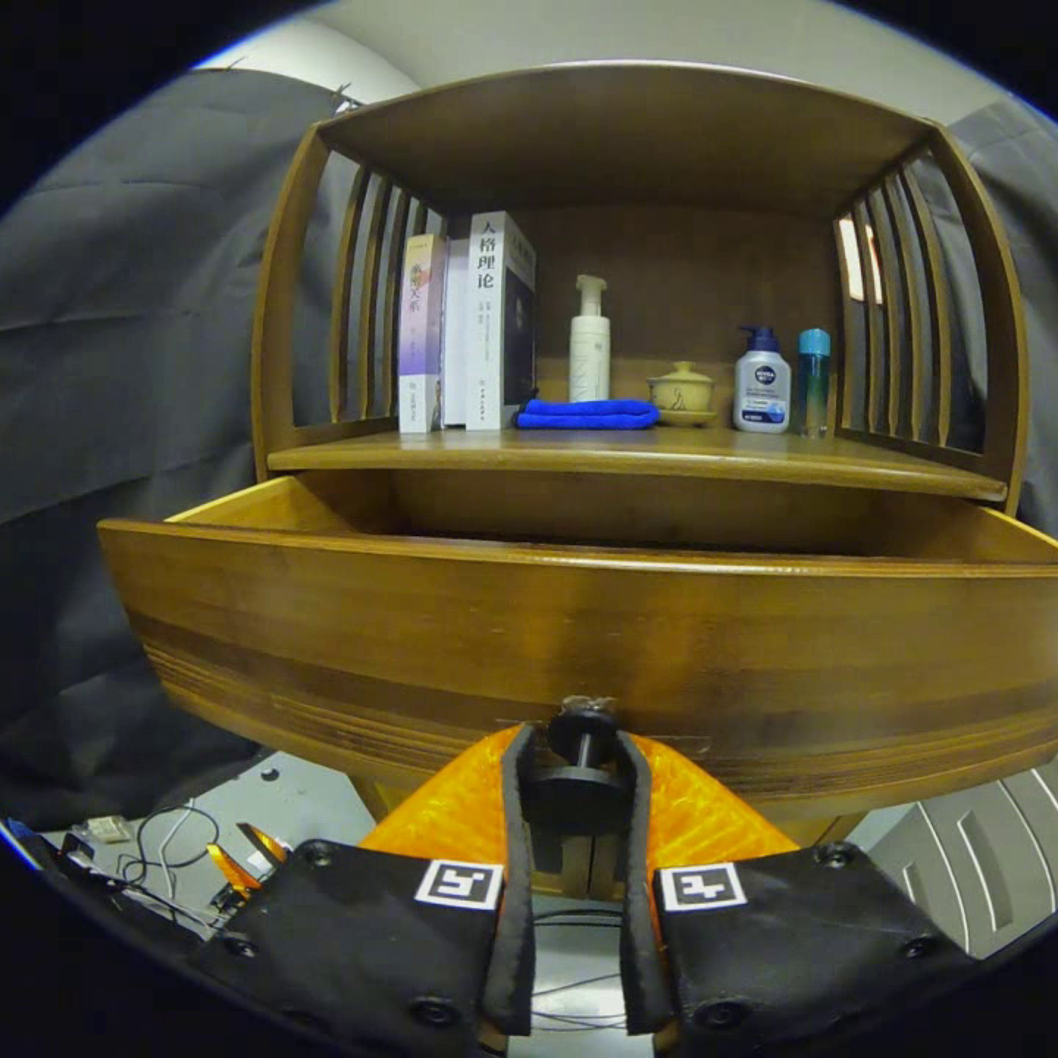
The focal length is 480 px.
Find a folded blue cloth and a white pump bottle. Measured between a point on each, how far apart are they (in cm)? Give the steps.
Folded blue cloth: at (587, 416), depth ≈ 43.9 cm
White pump bottle: at (591, 344), depth ≈ 46.7 cm
Offset across the image ≈ 10.4 cm
Depth offset = 46.7 − 43.9 = 2.8 cm
Total distance = √(offset across the image² + depth offset²) = √(10.4² + 2.8²) = 10.8 cm
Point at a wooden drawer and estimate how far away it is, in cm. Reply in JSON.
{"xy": [637, 645], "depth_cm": 13.8}
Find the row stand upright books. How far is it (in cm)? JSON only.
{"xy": [482, 324], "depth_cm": 40.5}
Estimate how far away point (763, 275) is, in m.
0.503
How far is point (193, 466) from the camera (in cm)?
65.6
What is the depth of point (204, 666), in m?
0.176
